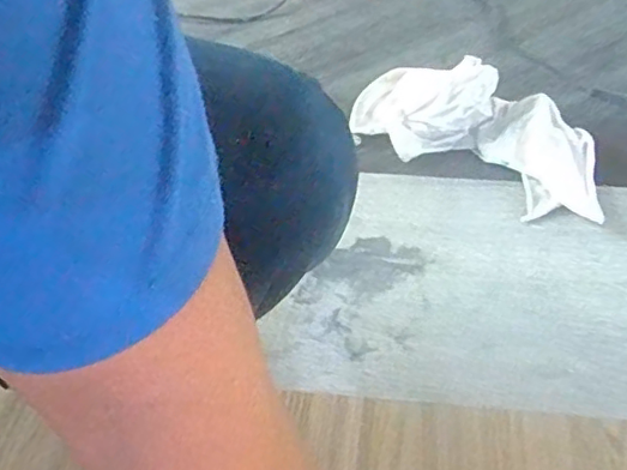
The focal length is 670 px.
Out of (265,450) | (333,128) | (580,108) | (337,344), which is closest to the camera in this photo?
(265,450)

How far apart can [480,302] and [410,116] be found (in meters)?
0.265

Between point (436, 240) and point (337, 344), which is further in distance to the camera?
point (436, 240)

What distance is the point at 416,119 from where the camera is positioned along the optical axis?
0.801 m

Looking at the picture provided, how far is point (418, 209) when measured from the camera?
748mm

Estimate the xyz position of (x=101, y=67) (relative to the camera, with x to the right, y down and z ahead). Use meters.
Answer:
(-0.055, -0.043, 0.176)

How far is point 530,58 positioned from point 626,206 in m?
0.305

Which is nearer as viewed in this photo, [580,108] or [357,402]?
[357,402]

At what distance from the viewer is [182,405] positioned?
0.213m

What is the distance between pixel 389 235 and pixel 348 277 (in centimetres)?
7.4

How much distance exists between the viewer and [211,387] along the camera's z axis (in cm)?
21.4

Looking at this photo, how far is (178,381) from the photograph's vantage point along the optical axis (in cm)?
21.0

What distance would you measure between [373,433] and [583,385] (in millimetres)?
189

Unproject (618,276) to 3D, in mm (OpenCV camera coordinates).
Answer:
(303, 41, 662)

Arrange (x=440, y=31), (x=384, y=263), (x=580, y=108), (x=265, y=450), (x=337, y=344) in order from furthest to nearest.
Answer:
(x=440, y=31)
(x=580, y=108)
(x=384, y=263)
(x=337, y=344)
(x=265, y=450)

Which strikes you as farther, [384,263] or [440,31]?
[440,31]

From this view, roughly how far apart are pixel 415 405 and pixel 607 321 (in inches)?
8.08

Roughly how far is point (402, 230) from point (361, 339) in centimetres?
14.9

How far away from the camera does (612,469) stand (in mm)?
520

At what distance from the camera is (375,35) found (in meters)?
1.051

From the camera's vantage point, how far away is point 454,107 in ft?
2.580

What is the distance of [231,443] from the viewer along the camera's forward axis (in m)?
0.220

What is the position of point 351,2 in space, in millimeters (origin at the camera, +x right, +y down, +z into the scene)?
(64, -387, 1123)
